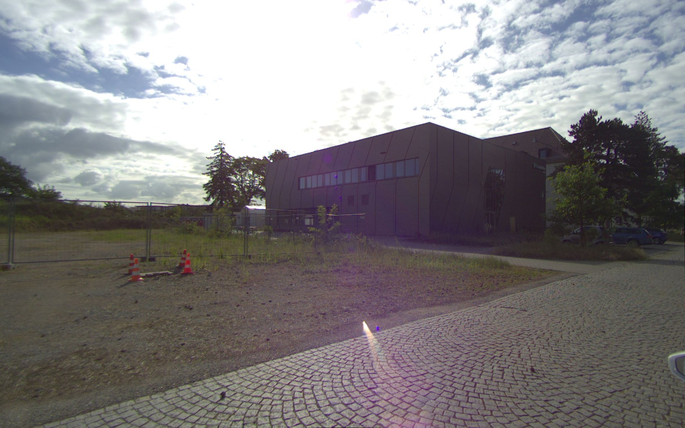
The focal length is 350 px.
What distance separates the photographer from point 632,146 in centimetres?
4877

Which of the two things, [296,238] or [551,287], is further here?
[296,238]

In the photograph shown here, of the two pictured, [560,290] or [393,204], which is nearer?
[560,290]

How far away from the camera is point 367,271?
10135mm

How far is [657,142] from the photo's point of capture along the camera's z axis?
73.8 metres

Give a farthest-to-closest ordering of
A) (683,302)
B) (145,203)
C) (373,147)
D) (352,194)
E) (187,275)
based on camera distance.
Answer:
(352,194) → (373,147) → (145,203) → (187,275) → (683,302)

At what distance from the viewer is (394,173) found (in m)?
34.7

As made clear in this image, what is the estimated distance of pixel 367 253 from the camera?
49.7 feet

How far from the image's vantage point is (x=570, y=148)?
52235 millimetres

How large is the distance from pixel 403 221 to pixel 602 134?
121 ft

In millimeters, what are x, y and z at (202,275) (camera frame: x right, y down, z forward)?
(-3680, 1455, 9074)

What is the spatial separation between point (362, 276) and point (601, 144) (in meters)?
54.6

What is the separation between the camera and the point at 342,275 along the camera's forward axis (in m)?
9.51

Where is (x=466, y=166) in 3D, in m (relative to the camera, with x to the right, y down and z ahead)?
(12.41, -4.88, 35.83)

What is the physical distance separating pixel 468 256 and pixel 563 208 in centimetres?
1021

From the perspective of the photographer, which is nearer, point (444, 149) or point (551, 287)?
point (551, 287)

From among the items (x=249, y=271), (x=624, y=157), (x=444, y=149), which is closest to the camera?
(x=249, y=271)

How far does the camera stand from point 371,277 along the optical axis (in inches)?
362

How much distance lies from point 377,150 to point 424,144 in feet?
18.6

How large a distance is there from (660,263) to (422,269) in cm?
962

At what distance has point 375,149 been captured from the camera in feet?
118

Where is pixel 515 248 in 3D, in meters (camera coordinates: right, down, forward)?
(8.29, 1.48, 17.12)

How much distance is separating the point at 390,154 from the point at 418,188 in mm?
4699
